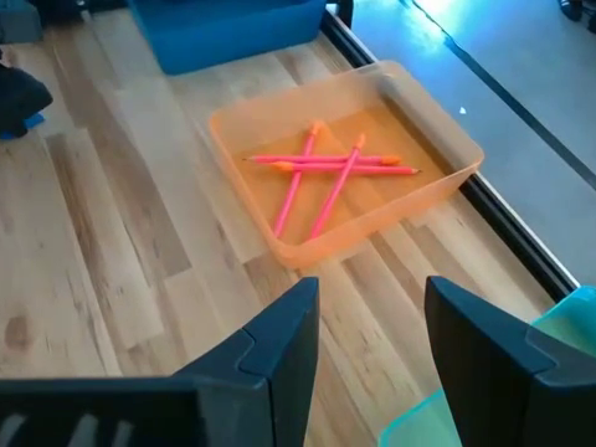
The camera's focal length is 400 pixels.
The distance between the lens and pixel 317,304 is 9.5 centimeters.
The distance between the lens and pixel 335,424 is 34.2 centimeters.
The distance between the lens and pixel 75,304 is 39.1 centimeters.
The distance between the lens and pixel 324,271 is 42.0 centimeters.
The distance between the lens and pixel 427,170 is 49.6 centimeters.
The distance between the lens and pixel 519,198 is 158.5 centimeters.
